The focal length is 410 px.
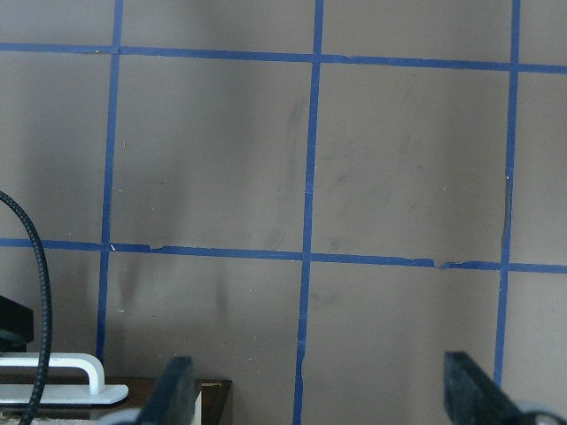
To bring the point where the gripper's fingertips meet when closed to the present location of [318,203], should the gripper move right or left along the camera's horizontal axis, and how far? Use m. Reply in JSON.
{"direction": "right", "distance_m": 0.028}

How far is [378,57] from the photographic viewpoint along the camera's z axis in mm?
494

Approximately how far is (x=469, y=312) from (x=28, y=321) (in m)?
0.466

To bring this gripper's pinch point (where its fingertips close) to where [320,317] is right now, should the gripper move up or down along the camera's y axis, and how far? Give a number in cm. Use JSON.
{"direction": "down", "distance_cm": 6.7}

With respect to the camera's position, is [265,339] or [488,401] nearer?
[488,401]

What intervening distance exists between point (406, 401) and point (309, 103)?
0.379 metres

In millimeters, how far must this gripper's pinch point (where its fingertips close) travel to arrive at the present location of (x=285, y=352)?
355

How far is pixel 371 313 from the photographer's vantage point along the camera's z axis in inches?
19.56

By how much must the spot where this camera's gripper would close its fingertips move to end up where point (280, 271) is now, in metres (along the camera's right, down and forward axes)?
(-0.017, 0.011, 0.337)

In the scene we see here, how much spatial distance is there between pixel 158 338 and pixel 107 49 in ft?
1.169

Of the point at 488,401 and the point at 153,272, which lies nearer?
the point at 488,401

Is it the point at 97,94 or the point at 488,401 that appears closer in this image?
the point at 488,401

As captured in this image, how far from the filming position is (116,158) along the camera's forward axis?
1.633ft

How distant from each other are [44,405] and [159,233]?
208 mm

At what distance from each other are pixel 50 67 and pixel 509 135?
0.561 meters

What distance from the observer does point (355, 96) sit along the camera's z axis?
494 mm

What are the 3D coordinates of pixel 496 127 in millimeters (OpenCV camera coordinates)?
(254, -104, 493)

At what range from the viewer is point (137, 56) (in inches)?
19.52

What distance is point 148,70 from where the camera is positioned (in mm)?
496

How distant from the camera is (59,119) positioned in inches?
19.59

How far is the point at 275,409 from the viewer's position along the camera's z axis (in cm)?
49.9

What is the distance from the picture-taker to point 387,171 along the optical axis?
49.5 cm

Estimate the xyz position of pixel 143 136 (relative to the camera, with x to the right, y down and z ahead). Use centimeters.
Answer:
(-17.0, -9.4, 49.7)

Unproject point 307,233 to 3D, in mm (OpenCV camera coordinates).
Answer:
(28, 23, 497)

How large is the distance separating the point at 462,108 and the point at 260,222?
27.8 cm
